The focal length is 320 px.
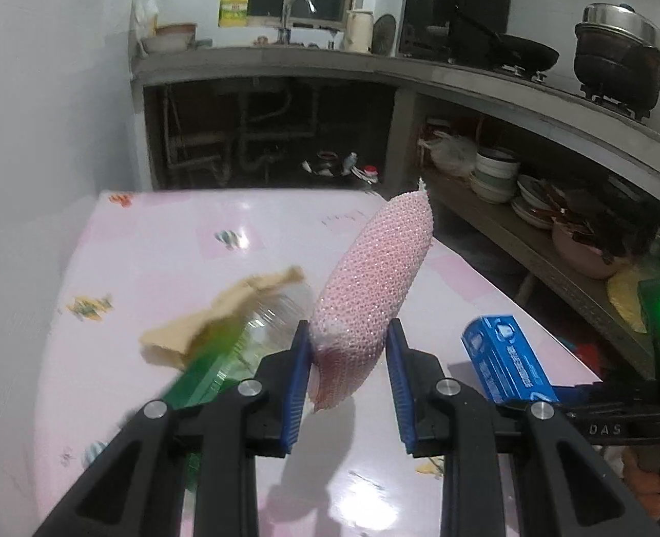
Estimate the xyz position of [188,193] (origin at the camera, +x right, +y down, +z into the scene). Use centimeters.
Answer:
(-28.3, -14.5, 56.9)

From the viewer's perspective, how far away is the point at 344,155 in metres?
1.623

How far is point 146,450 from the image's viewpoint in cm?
5.3

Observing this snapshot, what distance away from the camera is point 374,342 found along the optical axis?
0.111 meters

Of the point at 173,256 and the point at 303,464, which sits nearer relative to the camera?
the point at 303,464

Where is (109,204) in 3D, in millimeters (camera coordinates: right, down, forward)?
(-447, -121, 513)

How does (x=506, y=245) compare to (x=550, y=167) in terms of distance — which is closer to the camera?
(x=506, y=245)

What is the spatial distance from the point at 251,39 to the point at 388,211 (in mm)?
1673

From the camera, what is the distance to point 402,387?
0.272 feet

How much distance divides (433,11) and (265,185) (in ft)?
4.348

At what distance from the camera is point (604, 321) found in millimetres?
531

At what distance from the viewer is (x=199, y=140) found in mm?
1445

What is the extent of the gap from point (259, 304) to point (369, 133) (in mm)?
1575

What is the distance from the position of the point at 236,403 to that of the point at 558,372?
36.7cm

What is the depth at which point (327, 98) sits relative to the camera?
1382 mm

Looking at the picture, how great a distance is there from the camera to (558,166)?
941mm

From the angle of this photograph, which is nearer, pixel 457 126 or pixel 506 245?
pixel 506 245
